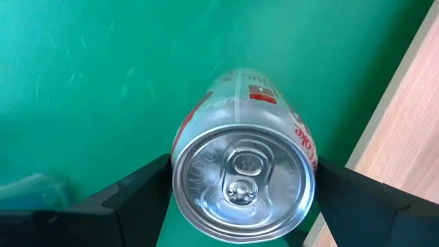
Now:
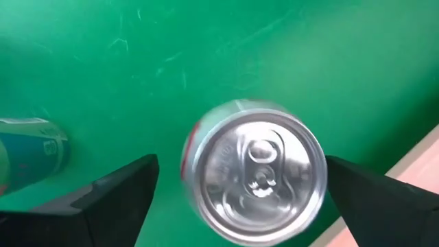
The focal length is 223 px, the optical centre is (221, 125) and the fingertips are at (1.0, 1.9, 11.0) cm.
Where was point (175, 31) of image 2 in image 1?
[123, 44]
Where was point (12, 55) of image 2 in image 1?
out of view
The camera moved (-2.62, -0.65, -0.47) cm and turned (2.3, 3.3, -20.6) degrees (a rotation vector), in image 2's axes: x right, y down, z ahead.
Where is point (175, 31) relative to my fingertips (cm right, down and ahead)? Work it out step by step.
Same point in image 1: (123, 44)
Lens distortion: small
With the camera's turn undone = (123, 44) rotated by (-2.3, -3.3, 20.6) degrees = (143, 21)
Parallax in x = 143 - 175 = -32 px
Pixels from centre = 143 - 221 = -78 px
Depth = (focal length × move right - pixels from centre × move ahead) / parallax = (223 × (-2.62) - (-78) × (-0.47)) / (-32) = (-584.26 - 36.66) / (-32) = -620.92 / (-32) = 19.4 cm
Right of the camera = (x - centre x) × depth / focal length = (175 - 221) × 19.4 / 223 = -4.0 cm
Down from the camera = (y - centre y) × depth / focal length = (31 - 125) × 19.4 / 223 = -8.2 cm
From the fingertips = (right, down, depth) - fingertips = (-4.0, -8.2, 19.4) - (1.0, 1.9, 11.0) = (-5.0, -10.1, 8.4) cm
Would the fingertips close on that exact spot? no
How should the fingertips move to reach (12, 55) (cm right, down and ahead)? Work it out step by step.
Same point in image 1: out of view, so can't triangulate
Depth by eye ≈ 18.5 cm
Right of the camera ≈ -17.6 cm
Down from the camera ≈ -5.9 cm
From the fingertips = (right, down, depth) - fingertips = (-17.6, -5.9, 18.5) - (1.0, 1.9, 11.0) = (-18.6, -7.8, 7.5) cm
Would the fingertips close on that exact spot? no
